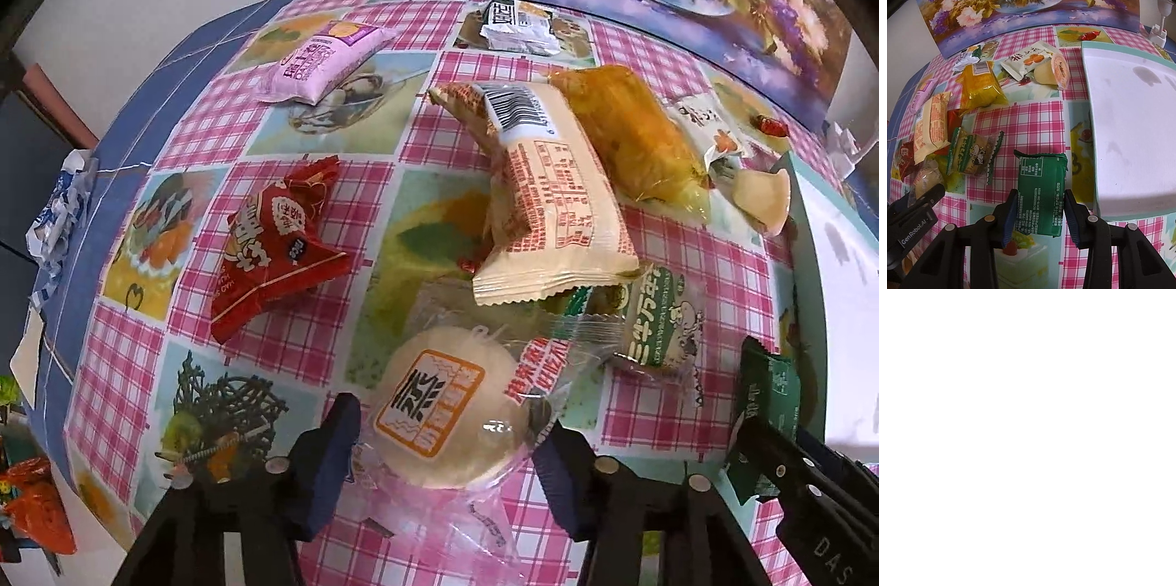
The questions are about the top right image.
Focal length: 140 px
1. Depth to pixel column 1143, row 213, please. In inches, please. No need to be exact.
4 inches.
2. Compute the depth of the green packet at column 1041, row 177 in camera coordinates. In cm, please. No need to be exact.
11 centimetres.
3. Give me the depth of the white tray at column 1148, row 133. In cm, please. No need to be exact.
12 centimetres.
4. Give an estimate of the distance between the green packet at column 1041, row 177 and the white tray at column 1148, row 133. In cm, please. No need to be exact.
14 centimetres.
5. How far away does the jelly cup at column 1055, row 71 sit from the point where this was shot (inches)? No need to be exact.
5 inches.
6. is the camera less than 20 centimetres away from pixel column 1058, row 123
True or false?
True.
